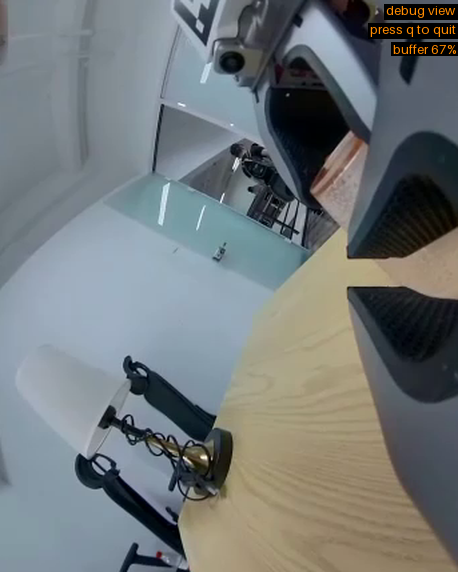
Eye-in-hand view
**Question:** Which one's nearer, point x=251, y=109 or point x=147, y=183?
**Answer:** Point x=251, y=109

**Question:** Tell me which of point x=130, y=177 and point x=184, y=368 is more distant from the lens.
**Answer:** Point x=130, y=177

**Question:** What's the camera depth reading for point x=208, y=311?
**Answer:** 5.5 ft

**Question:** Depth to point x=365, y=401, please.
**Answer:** 0.4 ft

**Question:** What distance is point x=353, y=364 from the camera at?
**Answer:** 0.5 ft

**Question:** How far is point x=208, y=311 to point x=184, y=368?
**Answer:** 1.6 ft

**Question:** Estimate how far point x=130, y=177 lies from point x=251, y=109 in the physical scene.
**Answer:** 5.7 ft

